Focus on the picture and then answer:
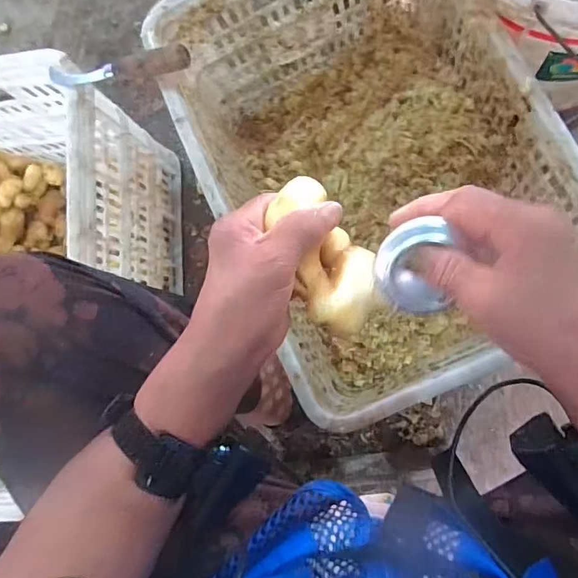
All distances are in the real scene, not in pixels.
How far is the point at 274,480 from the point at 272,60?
568 mm

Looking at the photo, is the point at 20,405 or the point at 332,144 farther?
the point at 332,144

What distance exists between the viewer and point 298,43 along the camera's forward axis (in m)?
0.651

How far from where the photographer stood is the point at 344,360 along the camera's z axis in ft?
2.113

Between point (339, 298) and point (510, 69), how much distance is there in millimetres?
324

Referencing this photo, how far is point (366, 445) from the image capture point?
0.714m

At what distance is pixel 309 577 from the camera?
30.0cm

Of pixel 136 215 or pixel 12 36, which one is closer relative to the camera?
pixel 136 215

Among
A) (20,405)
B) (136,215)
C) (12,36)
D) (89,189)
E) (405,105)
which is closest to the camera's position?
(20,405)

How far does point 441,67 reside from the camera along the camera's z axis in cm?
59.8

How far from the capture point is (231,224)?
31.4cm

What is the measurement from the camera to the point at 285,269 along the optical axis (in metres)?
0.292

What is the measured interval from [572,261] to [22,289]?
34.4 centimetres

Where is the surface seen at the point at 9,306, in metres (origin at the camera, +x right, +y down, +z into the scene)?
(-0.183, 0.011, 0.322)

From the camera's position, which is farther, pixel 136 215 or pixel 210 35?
pixel 136 215

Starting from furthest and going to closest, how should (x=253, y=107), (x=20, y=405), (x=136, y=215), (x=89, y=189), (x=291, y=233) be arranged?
(x=253, y=107) > (x=136, y=215) > (x=89, y=189) > (x=20, y=405) > (x=291, y=233)

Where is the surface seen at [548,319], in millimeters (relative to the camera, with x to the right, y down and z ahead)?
(135, 16, 224)

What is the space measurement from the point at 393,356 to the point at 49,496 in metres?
0.439

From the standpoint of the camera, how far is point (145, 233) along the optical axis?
707mm

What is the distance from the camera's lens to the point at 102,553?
0.988 ft

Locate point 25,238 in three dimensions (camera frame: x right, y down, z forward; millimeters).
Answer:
(-442, -88, 820)

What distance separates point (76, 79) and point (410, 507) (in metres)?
0.584

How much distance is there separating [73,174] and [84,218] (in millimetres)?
49
